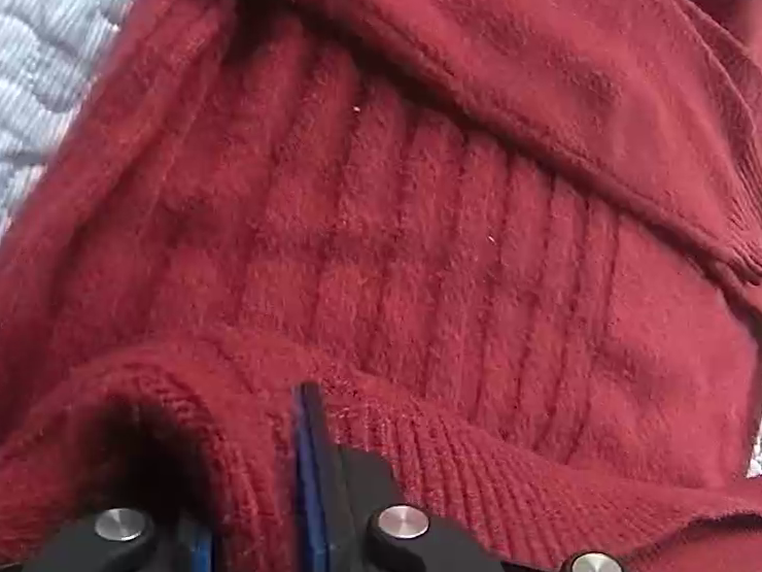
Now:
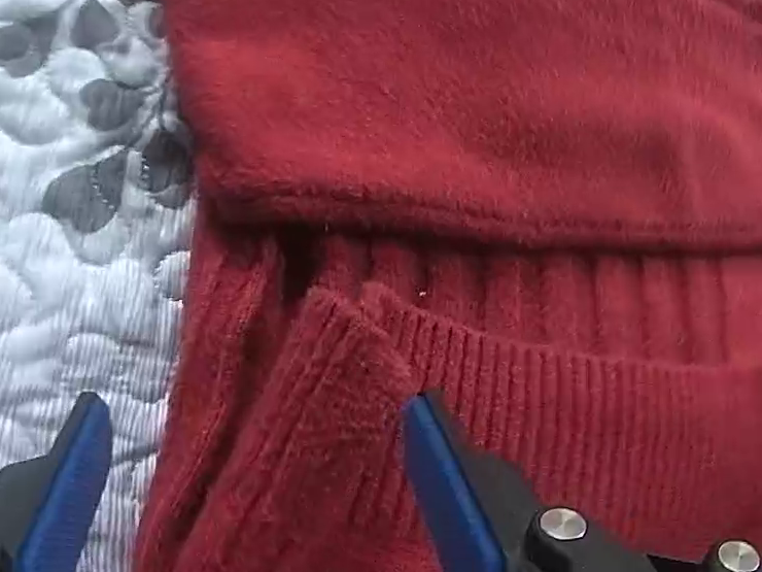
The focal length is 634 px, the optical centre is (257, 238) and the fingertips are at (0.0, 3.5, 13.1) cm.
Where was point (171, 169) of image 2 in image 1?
out of view
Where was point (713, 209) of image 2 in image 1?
[628, 165]
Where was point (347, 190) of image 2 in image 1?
out of view
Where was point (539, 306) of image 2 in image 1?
[458, 171]
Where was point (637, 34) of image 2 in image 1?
out of view
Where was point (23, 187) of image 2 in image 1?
out of view
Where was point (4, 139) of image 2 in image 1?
out of view
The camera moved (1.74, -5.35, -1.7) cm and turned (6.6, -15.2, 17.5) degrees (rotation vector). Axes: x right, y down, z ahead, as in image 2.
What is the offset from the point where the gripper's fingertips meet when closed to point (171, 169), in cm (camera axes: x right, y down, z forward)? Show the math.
Same point in image 1: out of view, so can't triangulate
Depth ≈ 21.4 cm
Right of the camera = (x − centre x) × depth ÷ focal length = (171 − 257) × 21.4 ÷ 634 = -2.9 cm
Down from the camera = (y − centre y) × depth ÷ focal length = (169 − 238) × 21.4 ÷ 634 = -2.3 cm
From the fingertips = (right, down, depth) − fingertips = (-2.9, -2.3, 21.4) − (0.0, 3.5, 13.1) = (-2.9, -5.8, 8.3) cm
Is that point where the fingertips would close? no
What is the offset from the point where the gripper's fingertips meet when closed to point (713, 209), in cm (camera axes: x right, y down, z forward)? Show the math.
Same point in image 1: (628, 165)
Lens distortion: too large to triangulate
Depth ≈ 22.7 cm
Right of the camera ≈ 20.1 cm
Down from the camera ≈ -1.3 cm
From the fingertips = (right, down, depth) − fingertips = (20.1, -1.3, 22.7) − (0.0, 3.5, 13.1) = (20.1, -4.8, 9.6) cm
Is that point where the fingertips would close? no
